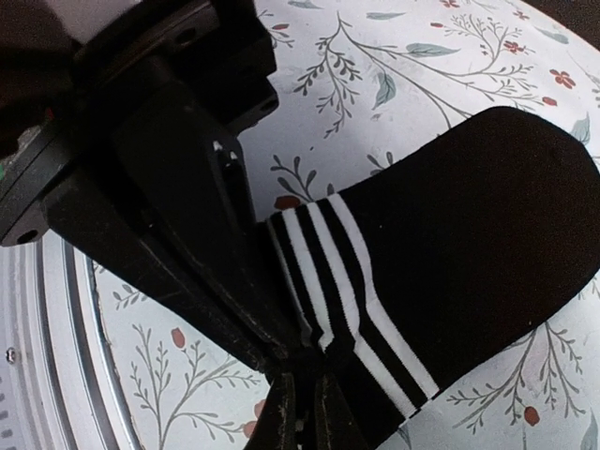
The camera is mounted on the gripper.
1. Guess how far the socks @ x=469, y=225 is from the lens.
108 millimetres
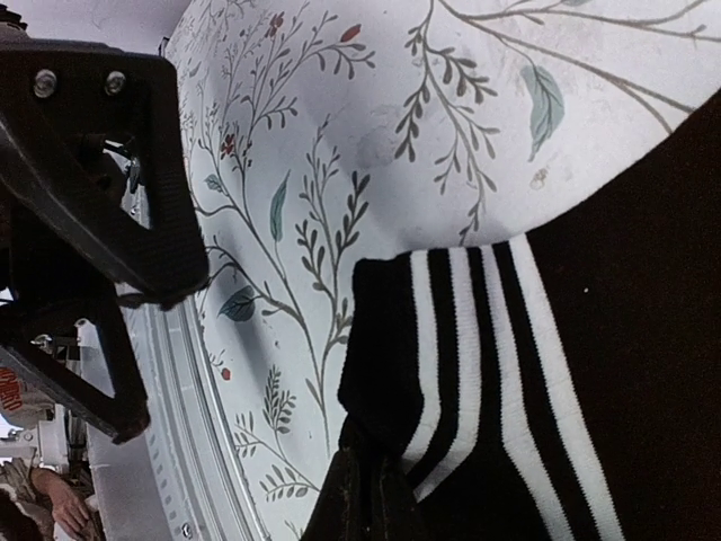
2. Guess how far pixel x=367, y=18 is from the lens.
131 millimetres
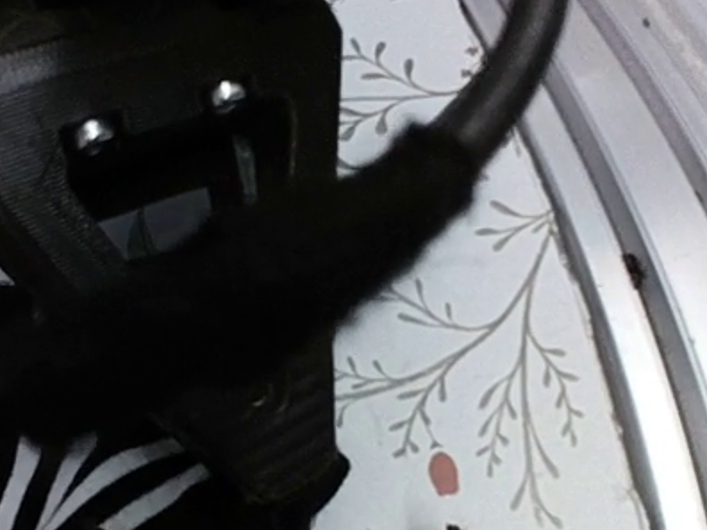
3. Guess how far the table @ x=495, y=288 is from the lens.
130 millimetres
